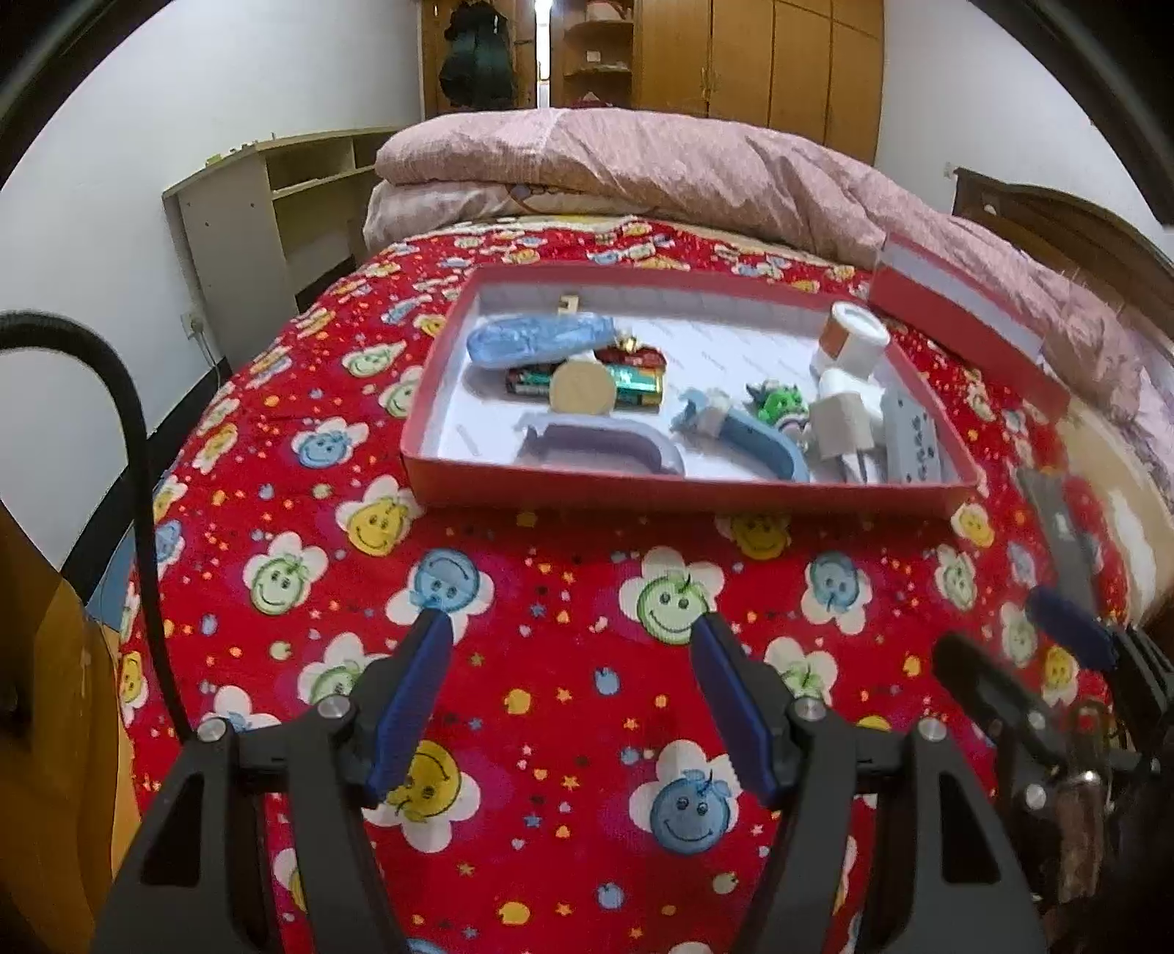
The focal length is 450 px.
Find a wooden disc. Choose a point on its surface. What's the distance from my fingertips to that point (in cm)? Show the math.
Where the fingertips would meet: at (567, 619), depth: about 13.1 cm
Wooden disc: at (582, 390), depth: about 20.2 cm
Forward = object depth - fingertip depth = 20.2 - 13.1 = 7.1 cm
Right of the fingertips: about 0.7 cm
Down from the fingertips: about -8.6 cm
Distance = sqrt(forward^2 + right^2 + down^2) = sqrt(7.1^2 + 0.7^2 + (-8.6)^2) = 11.2 cm
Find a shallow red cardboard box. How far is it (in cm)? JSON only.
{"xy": [683, 494], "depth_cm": 16.0}
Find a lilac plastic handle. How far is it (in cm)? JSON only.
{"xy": [602, 445], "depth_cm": 19.5}
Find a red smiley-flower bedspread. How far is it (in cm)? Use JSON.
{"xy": [558, 845], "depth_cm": 10.9}
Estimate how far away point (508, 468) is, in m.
0.153
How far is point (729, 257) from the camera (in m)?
0.441
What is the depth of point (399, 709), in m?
0.077
